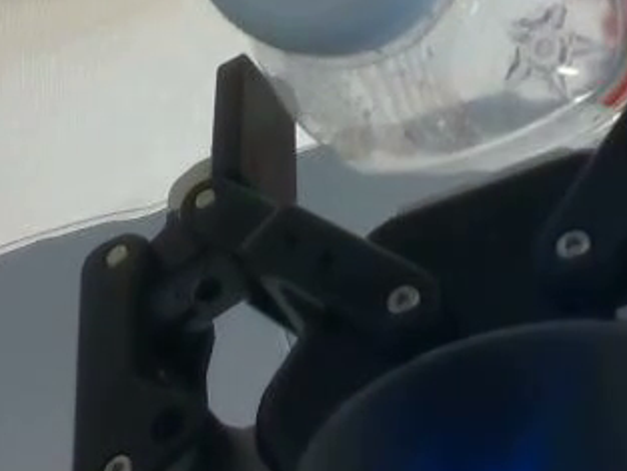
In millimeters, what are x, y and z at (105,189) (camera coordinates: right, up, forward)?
(-96, 21, 561)

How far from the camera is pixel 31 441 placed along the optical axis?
1253 mm

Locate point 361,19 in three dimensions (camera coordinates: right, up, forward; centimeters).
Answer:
(0.6, 2.6, 14.5)

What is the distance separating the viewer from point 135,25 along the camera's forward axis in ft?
0.955

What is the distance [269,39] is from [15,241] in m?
0.511

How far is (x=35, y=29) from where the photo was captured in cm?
26.4

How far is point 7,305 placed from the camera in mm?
1243

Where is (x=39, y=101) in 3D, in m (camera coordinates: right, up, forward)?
(-0.076, 0.037, 0.338)

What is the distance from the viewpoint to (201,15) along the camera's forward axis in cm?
30.5

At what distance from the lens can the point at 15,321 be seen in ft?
4.085

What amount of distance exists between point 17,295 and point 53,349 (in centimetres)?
6.6

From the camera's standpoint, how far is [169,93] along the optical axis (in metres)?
0.391

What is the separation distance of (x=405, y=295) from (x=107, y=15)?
14.8 centimetres

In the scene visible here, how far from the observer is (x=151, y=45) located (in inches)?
12.51

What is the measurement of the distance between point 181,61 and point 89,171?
158 millimetres

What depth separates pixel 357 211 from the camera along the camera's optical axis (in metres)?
1.195
